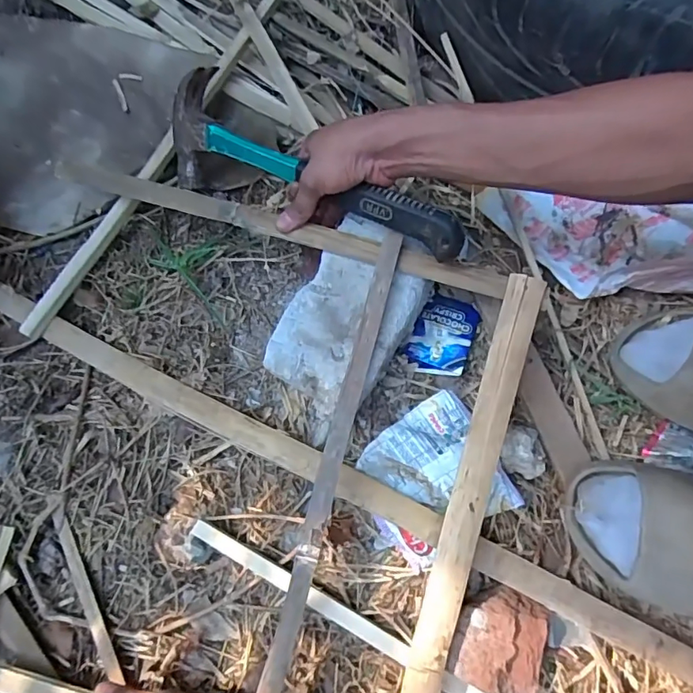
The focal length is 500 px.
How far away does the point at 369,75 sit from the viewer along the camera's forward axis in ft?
1.927

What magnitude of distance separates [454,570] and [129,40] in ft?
2.245

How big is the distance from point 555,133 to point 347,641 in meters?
0.439

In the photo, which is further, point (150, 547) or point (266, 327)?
point (266, 327)

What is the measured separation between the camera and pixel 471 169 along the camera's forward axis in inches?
15.31

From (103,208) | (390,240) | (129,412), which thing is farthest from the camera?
(103,208)

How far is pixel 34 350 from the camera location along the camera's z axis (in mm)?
526

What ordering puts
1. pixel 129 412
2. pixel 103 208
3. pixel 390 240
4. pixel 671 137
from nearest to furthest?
1. pixel 671 137
2. pixel 390 240
3. pixel 129 412
4. pixel 103 208

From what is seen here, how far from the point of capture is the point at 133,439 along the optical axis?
19.04 inches

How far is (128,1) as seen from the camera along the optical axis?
2.082 ft

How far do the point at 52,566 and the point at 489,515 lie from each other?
40.2 centimetres

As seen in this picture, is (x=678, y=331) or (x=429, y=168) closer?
(x=429, y=168)

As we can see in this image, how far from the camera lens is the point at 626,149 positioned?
1.107 feet

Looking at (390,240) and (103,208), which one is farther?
(103,208)

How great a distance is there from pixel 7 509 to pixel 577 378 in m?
0.560

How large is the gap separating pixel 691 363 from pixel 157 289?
1.702 feet

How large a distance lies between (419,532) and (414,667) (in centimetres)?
10.0

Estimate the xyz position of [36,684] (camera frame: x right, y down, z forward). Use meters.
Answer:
(-0.244, 0.267, 0.391)

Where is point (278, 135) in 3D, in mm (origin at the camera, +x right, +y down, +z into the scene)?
(-83, -257, 605)

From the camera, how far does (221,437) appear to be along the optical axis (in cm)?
47.9

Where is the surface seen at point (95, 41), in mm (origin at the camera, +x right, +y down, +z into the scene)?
(-306, -371, 604)

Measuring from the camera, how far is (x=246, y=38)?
58.8 cm

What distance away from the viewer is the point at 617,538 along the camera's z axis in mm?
424
